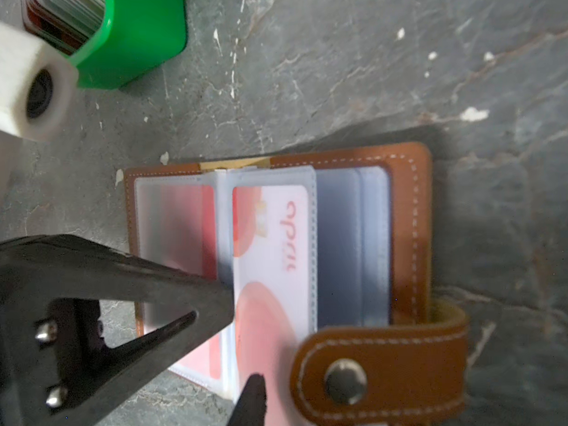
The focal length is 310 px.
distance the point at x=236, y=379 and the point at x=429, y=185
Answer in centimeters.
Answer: It comes to 10.5 centimeters.
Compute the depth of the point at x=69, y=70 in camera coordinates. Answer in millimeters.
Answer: Estimated at 122 millimeters.
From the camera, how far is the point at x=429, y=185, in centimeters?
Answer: Depth: 8.5 centimeters.
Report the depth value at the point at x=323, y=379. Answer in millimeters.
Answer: I'd say 67 millimeters.
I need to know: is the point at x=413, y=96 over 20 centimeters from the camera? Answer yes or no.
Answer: no
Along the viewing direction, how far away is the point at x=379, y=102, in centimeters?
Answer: 9.8 centimeters or so.
